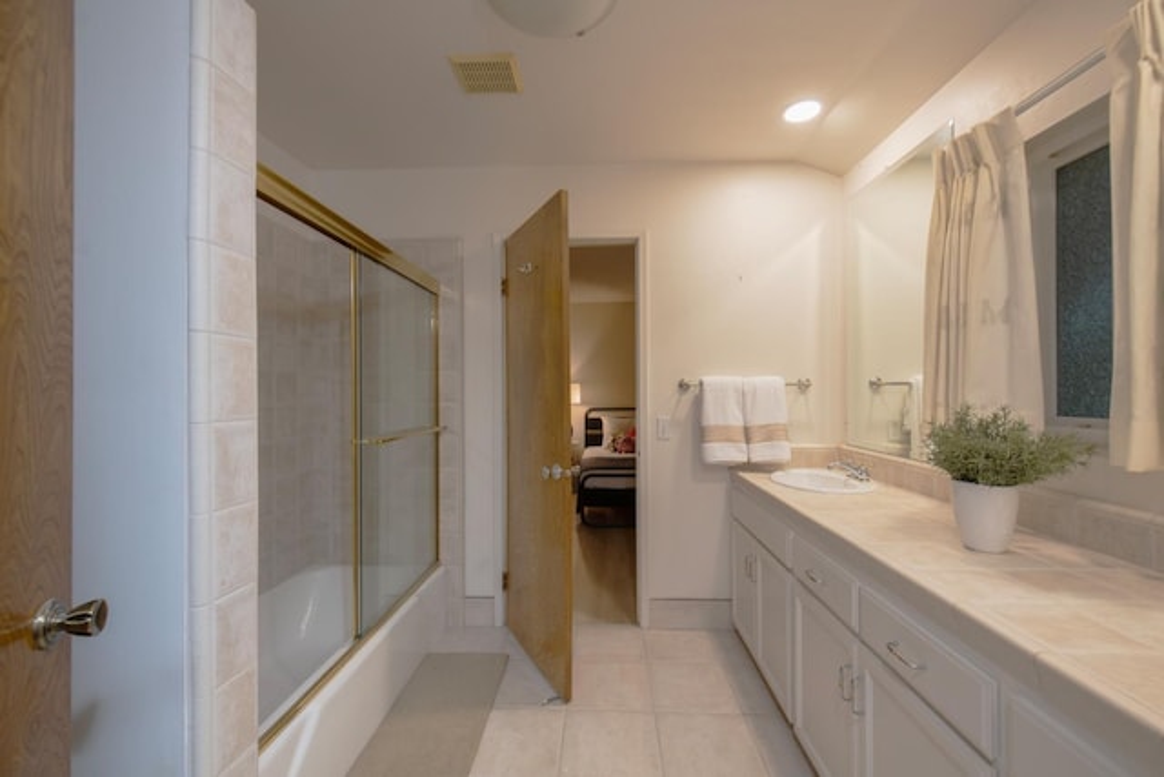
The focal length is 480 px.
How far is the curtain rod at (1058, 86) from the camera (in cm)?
131.7
